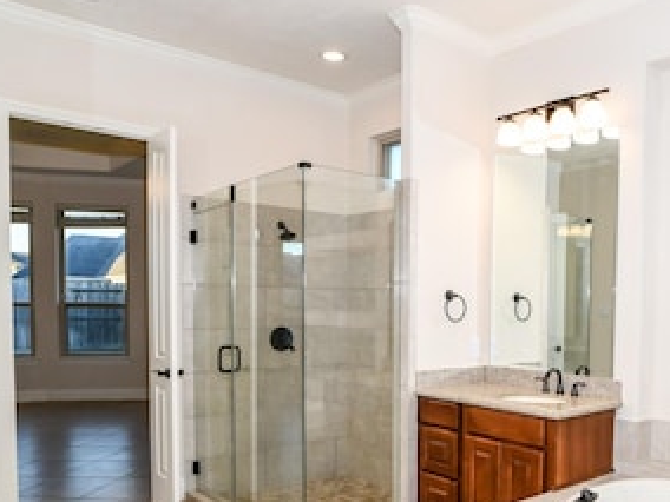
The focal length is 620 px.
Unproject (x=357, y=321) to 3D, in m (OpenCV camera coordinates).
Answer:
(0.17, 0.45, 3.85)

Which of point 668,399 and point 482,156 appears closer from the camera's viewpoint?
point 668,399

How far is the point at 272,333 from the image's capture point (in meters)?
3.89

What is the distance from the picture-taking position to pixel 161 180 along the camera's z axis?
13.6 ft

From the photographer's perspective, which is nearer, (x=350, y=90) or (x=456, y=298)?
(x=456, y=298)

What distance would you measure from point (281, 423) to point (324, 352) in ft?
1.62

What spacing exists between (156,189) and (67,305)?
563cm

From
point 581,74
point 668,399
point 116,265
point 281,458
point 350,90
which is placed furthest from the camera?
point 116,265

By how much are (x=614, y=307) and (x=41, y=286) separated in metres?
7.90

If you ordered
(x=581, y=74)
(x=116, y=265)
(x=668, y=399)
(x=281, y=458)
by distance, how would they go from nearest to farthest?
(x=668, y=399) → (x=581, y=74) → (x=281, y=458) → (x=116, y=265)

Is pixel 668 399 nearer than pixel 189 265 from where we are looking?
Yes

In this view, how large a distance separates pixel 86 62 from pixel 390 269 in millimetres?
2138

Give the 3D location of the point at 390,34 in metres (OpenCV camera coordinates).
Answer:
(0.38, -1.25, 3.87)

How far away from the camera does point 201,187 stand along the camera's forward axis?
4523 mm

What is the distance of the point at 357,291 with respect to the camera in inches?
153

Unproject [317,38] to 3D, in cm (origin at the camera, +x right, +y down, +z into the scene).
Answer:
(-4, -123, 405)

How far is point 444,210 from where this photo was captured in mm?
3582

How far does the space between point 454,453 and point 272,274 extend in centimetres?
155

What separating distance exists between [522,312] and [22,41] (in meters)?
3.13

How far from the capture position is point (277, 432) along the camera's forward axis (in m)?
3.85

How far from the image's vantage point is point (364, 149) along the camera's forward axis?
16.2 feet

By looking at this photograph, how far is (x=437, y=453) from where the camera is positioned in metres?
3.24

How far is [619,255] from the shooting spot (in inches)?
115
